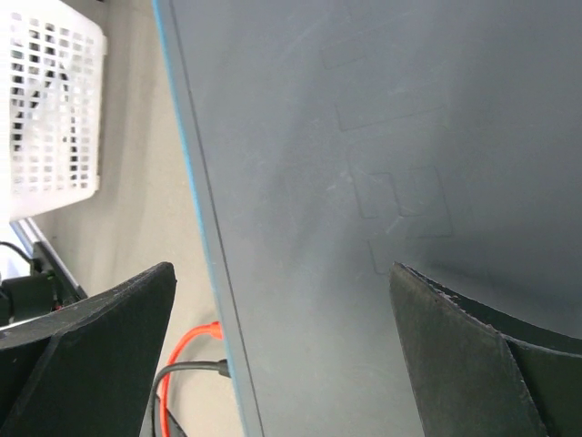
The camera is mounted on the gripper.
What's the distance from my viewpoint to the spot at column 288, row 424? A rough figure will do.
Around 8 in.
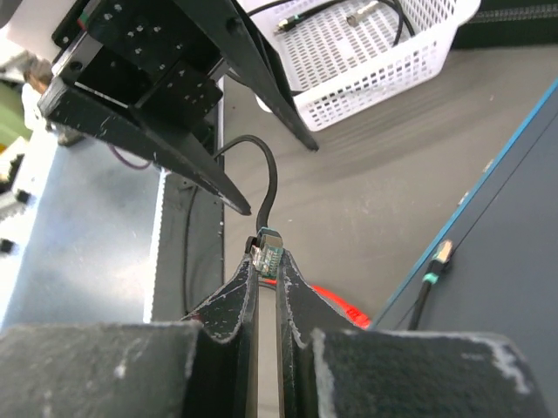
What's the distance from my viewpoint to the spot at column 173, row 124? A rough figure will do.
Around 9 in.
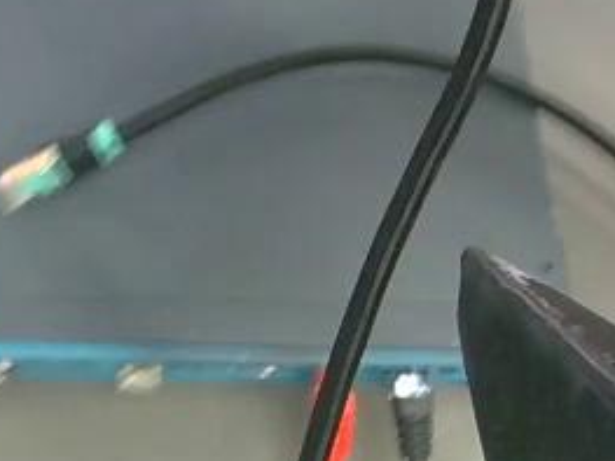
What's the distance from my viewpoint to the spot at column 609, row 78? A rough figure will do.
Around 17 in.
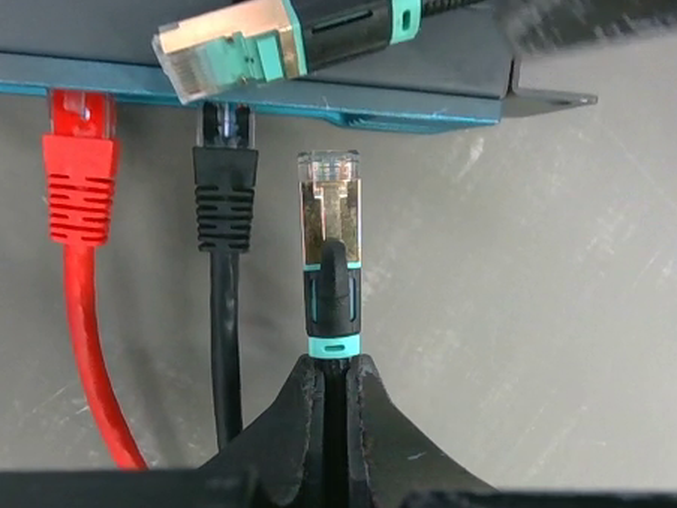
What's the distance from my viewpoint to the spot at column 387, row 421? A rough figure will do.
Around 4 in.
